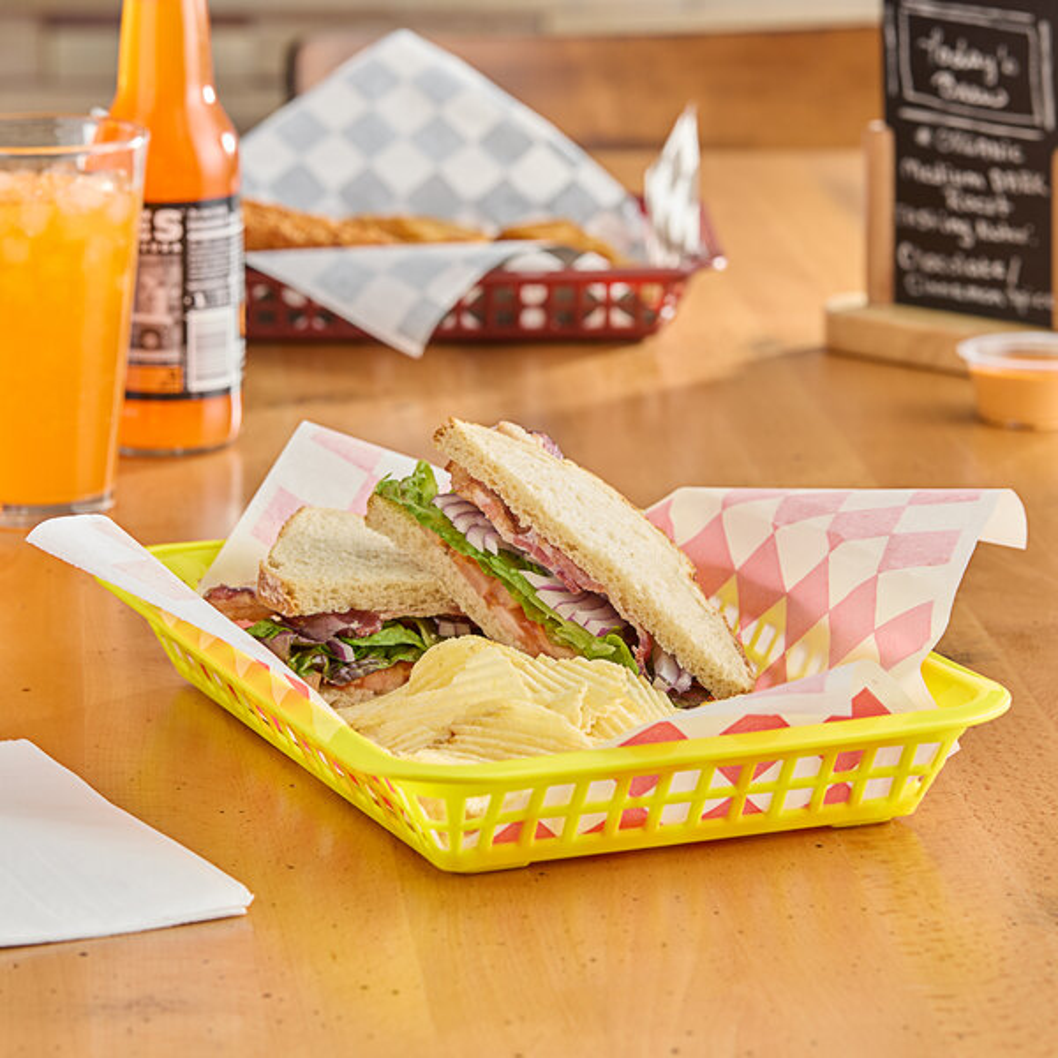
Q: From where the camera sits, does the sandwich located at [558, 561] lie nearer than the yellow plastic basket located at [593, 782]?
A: nope
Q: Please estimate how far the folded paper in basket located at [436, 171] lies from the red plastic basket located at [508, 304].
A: Just about 0.28 m.
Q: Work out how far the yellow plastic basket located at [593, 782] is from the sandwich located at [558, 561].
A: Approximately 0.16 m.
